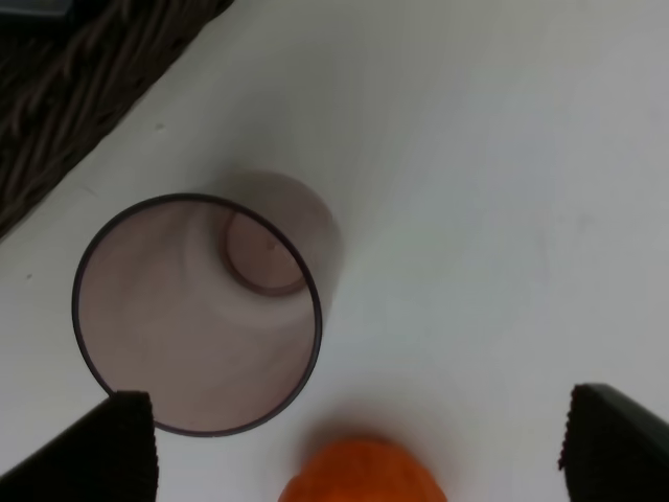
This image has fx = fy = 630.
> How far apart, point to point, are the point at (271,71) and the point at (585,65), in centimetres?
13.0 centimetres
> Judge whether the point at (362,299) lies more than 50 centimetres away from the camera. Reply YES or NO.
NO
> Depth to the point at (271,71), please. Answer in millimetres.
It's 278 millimetres away.
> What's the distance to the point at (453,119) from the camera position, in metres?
The depth is 0.271 metres.
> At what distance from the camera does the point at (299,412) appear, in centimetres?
About 31.7 centimetres.
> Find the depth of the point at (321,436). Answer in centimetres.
It's roughly 31.9 centimetres from the lens.
